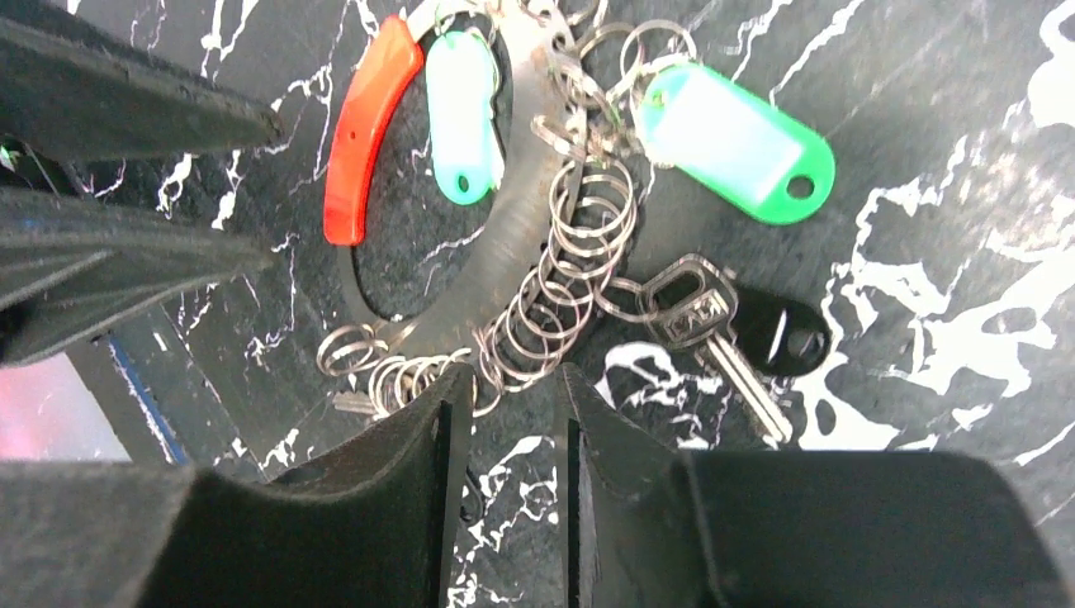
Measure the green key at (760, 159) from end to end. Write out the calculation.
Physical span ≈ 4.9 cm
Endpoints: (646, 95), (827, 196)
Span in pixels = √((827 - 646)² + (196 - 95)²) = 207 px
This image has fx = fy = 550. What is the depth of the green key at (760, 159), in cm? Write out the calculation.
Distance from the camera = focal length · physical span / span in pixels = 550 · 4.9 / 207 = 13.0 cm
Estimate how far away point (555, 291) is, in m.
0.166
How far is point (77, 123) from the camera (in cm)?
15.2
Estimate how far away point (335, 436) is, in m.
0.238
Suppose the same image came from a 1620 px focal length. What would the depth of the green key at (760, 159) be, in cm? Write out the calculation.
Distance from the camera = focal length · physical span / span in pixels = 1620 · 4.9 / 207 = 38.3 cm
